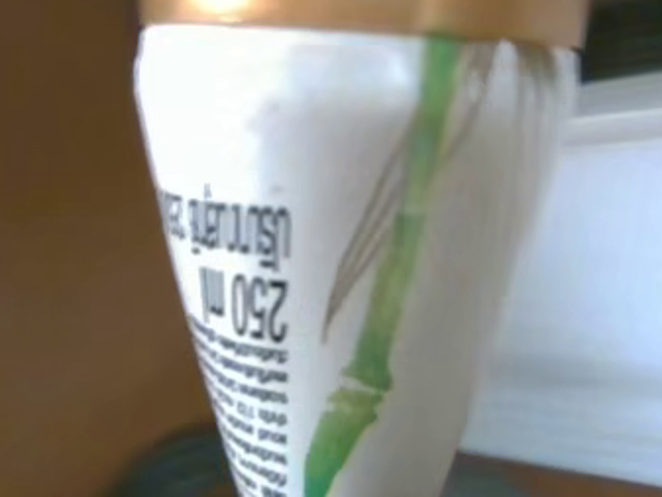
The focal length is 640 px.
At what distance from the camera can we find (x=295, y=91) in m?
0.05

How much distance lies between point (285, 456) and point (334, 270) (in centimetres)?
1.8

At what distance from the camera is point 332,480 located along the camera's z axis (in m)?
0.06

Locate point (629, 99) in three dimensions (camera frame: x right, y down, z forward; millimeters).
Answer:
(205, -102, 437)

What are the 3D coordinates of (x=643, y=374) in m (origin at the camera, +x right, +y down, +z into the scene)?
(0.276, 0.111, 0.551)

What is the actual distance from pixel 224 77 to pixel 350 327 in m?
0.02

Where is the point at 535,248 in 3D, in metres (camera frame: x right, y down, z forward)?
(0.174, 0.000, 0.541)

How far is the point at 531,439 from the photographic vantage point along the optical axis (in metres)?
0.68

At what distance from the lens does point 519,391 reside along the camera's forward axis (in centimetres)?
64.8

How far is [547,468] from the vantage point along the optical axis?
2.184ft

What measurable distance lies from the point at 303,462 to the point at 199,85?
35 millimetres

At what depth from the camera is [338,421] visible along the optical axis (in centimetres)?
5.8

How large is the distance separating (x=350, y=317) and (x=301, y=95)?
1.9 centimetres

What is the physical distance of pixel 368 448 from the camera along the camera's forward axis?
0.195 ft

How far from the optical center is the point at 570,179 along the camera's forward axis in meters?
0.49

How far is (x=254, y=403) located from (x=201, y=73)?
0.03m

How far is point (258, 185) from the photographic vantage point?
5.3cm
